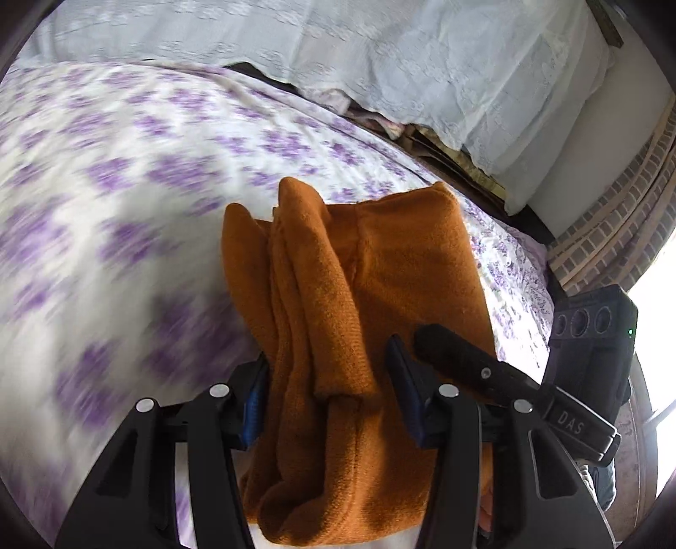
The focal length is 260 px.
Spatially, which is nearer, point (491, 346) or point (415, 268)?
point (491, 346)

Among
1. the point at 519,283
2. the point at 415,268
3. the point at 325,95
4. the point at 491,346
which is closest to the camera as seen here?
the point at 491,346

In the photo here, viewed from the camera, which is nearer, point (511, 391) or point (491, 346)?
point (511, 391)

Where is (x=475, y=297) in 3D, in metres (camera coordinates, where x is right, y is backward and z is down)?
(0.078, -0.128, 0.011)

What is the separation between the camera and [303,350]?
0.335ft

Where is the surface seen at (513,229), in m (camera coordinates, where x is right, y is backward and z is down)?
(0.528, -0.625, -0.142)

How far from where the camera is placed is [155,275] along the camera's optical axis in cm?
13.6

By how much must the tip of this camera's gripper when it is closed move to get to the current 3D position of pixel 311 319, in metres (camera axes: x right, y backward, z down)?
(-0.009, 0.025, -0.018)

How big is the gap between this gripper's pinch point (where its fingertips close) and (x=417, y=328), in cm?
4.3

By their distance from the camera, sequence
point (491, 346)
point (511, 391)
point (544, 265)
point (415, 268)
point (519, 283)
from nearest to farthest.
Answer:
point (511, 391)
point (491, 346)
point (415, 268)
point (519, 283)
point (544, 265)

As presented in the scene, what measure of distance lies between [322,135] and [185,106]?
213 mm

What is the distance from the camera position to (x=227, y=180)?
0.228 metres

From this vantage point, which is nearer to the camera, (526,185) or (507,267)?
(507,267)

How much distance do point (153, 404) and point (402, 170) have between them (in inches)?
18.27

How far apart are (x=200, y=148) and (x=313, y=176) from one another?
0.482 ft

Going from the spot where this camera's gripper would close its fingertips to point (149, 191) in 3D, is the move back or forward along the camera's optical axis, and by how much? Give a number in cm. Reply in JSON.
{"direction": "forward", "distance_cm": 3.8}

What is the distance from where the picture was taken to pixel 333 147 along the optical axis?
364mm

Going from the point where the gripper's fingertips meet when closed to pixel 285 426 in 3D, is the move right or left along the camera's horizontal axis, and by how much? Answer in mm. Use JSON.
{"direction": "left", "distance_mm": 18}

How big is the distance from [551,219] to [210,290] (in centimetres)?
105.1

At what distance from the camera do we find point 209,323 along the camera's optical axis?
0.460 feet

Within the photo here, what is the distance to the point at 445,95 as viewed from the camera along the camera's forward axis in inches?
18.01

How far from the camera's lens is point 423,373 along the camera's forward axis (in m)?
0.087

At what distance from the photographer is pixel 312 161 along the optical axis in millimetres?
333

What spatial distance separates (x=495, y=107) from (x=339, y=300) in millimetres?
711

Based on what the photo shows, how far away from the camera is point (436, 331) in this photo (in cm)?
11.8

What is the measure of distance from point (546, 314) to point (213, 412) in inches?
30.42

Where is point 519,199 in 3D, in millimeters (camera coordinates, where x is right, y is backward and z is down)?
(662, -727, -278)
